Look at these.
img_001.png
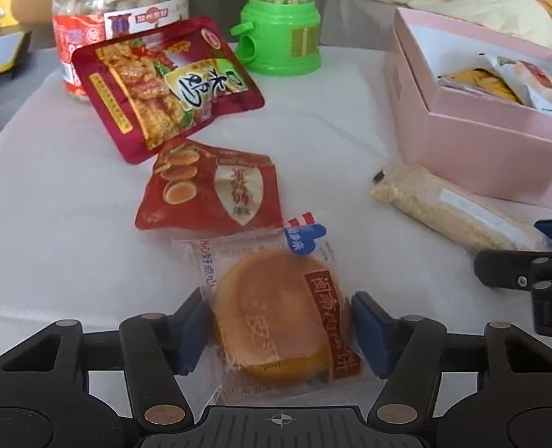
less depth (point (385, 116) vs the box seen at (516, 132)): box seen at (516, 132)
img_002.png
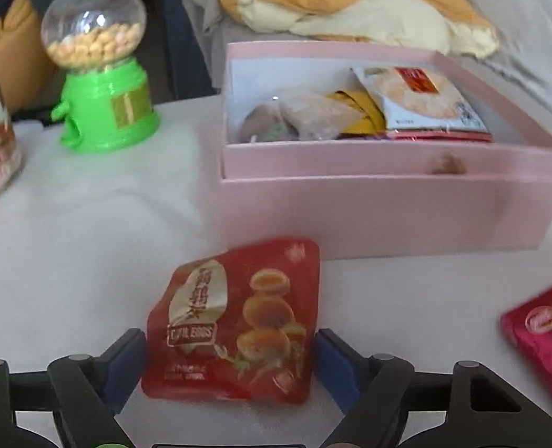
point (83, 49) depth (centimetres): 24.8
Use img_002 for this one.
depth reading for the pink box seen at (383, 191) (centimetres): 17.7
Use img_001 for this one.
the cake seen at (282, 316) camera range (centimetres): 13.1
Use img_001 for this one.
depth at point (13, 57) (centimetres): 59.2
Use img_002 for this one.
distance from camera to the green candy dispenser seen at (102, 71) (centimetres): 27.1
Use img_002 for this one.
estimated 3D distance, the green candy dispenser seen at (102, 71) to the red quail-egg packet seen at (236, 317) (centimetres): 23.8
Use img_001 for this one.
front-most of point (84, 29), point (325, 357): point (325, 357)
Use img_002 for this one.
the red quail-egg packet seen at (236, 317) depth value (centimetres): 13.8
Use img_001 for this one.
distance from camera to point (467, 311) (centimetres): 16.6
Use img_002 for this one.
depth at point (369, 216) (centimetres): 18.5
